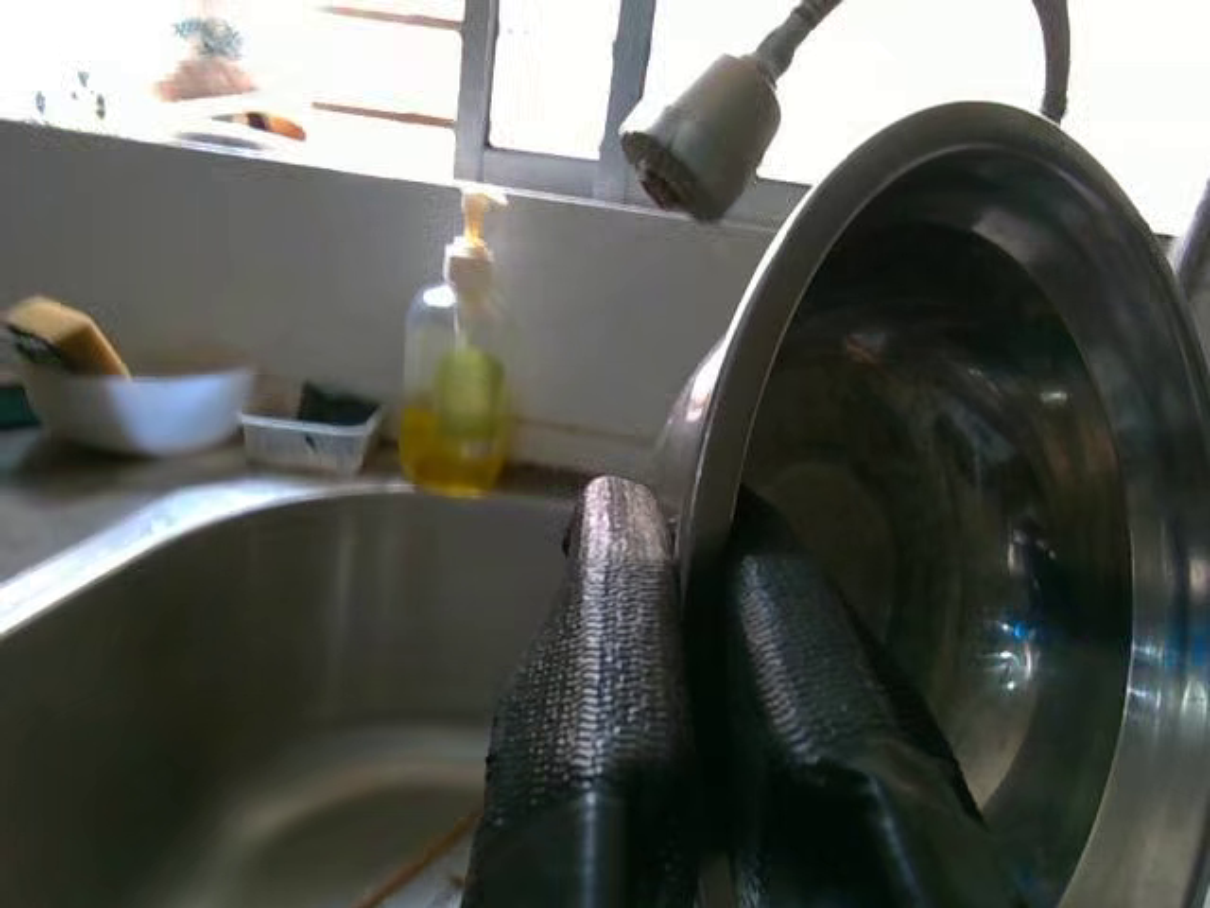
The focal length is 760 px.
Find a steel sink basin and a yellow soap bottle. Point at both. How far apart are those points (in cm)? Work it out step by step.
Steel sink basin: pixel (246, 714), depth ≈ 45.5 cm
Yellow soap bottle: pixel (456, 430), depth ≈ 48.9 cm
Offset in the image plane ≈ 20.9 cm
Depth offset = 48.9 − 45.5 = 3.4 cm
Distance = √(offset in the image plane² + depth offset²) = √(20.9² + 3.4²) = 21.2 cm
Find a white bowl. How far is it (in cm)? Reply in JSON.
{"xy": [144, 415], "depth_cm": 46.3}
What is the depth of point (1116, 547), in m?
0.164
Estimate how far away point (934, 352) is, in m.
0.162
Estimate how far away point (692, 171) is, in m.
0.264
